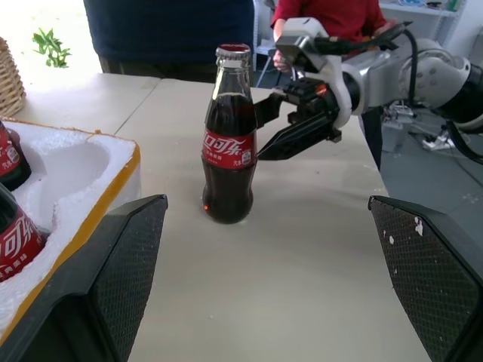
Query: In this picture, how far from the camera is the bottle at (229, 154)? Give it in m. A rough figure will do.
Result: 0.28m.
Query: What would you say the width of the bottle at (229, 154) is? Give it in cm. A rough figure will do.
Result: 5cm.
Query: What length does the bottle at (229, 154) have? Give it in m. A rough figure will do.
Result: 0.18m.
